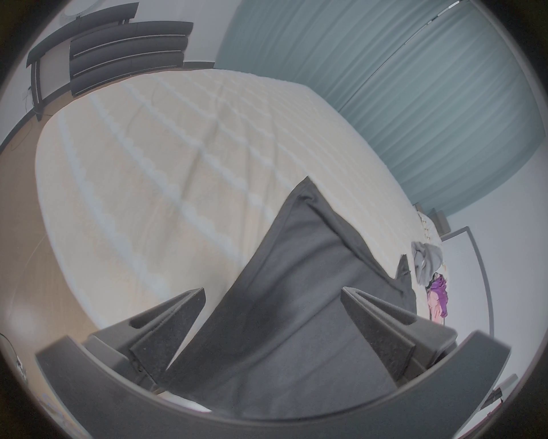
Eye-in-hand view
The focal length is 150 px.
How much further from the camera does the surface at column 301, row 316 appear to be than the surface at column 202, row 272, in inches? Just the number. 0.9
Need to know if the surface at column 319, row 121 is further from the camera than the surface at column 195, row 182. yes
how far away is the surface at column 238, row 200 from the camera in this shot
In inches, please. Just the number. 7.6
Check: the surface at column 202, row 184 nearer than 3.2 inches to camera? no
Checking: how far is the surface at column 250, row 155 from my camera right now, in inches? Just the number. 9.4
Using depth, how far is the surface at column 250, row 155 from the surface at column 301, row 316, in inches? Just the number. 9.9
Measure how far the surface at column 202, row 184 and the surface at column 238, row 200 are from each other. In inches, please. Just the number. 2.0
